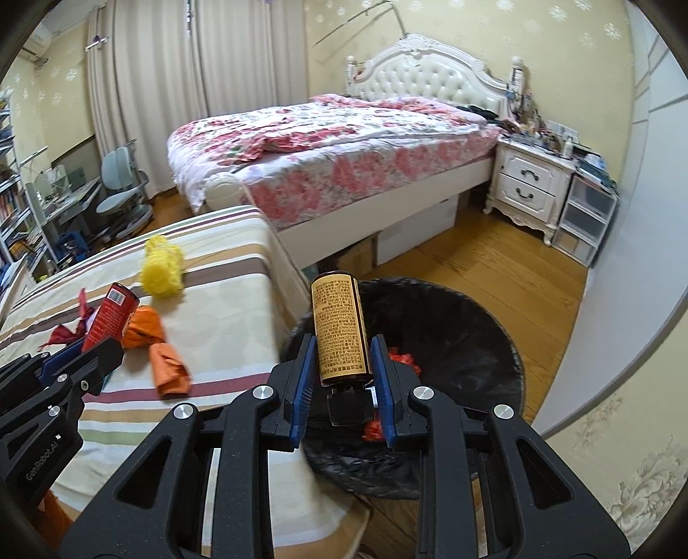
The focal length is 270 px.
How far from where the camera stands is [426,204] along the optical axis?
3.825ft

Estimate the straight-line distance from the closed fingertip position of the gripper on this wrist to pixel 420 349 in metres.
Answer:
0.275

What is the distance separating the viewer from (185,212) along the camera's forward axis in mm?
1952

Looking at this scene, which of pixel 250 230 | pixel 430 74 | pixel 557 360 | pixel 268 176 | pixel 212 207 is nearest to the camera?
pixel 250 230

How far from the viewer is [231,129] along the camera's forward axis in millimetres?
1195

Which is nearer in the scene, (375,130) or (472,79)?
(375,130)

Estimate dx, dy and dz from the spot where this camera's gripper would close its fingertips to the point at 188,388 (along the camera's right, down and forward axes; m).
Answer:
(-0.122, 0.049, 0.037)

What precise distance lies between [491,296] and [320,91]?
3.090 metres

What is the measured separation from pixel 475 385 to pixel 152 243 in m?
0.419

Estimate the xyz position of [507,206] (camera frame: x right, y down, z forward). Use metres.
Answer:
(1.068, -0.469, 1.469)

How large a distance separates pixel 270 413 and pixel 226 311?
18.4 centimetres

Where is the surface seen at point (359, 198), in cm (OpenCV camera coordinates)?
(4.8, -27.1, 88.0)

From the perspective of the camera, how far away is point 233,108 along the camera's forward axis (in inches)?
88.11

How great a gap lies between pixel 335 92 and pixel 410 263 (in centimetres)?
259.0

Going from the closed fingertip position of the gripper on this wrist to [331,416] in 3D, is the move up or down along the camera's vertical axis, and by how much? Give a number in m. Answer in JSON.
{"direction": "down", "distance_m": 0.024}

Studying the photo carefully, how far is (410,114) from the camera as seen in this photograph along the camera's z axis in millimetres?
1277

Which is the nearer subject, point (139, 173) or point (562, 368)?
point (562, 368)

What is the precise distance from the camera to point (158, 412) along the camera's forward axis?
5.84 inches

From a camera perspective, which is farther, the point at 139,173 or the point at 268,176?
the point at 139,173

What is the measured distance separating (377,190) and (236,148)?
509 millimetres

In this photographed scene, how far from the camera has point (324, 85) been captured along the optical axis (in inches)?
105.86

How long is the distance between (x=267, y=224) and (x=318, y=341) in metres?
0.306

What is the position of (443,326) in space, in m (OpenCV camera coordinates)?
(0.136, 0.068, 0.347)

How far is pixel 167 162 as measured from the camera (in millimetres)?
2102

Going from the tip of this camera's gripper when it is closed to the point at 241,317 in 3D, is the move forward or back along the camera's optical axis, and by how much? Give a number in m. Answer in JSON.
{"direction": "forward", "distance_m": 0.097}

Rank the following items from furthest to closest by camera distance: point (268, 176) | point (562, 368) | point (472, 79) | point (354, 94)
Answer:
point (354, 94)
point (472, 79)
point (562, 368)
point (268, 176)

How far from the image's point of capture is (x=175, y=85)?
168.3cm
